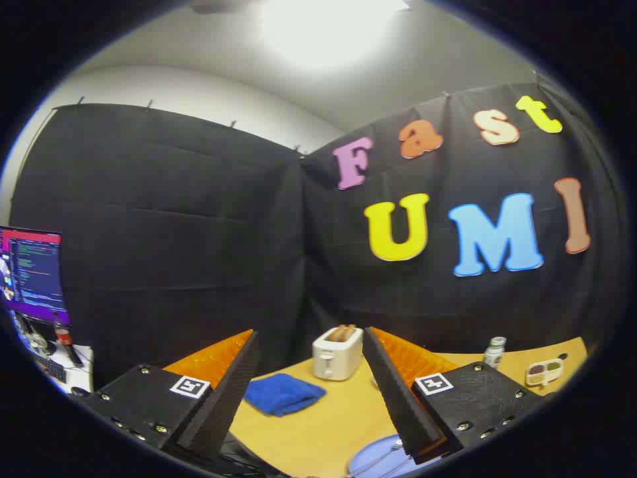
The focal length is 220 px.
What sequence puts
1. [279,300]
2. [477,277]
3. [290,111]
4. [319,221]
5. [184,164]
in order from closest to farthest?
[477,277] → [184,164] → [279,300] → [319,221] → [290,111]

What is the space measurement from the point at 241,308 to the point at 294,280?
363mm

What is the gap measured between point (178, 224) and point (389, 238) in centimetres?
88.6

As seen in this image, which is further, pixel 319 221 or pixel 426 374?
pixel 319 221

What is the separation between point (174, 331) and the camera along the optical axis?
66.2 cm

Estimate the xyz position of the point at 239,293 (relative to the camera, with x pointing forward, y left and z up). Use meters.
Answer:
(0.909, 0.355, -0.278)

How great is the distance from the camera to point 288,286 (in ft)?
3.70

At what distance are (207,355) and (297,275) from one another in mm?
1101

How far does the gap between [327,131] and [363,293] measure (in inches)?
75.27

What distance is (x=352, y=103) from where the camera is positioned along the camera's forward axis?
64.92 inches

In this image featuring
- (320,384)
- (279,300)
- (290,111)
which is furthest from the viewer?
(290,111)

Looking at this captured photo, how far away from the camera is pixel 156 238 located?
26.63 inches

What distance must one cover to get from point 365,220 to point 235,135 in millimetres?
839

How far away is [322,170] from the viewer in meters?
1.22

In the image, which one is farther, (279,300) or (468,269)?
(279,300)

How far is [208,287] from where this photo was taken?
80.8 cm

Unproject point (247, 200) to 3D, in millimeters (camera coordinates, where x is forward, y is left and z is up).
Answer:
(997, 343, 218)

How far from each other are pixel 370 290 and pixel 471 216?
0.57 meters

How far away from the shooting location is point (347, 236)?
106.8cm

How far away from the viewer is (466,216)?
0.67m

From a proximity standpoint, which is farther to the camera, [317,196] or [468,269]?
[317,196]

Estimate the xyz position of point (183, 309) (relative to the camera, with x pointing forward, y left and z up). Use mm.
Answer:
(716, 547, -321)

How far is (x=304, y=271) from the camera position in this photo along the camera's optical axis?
4.022 feet
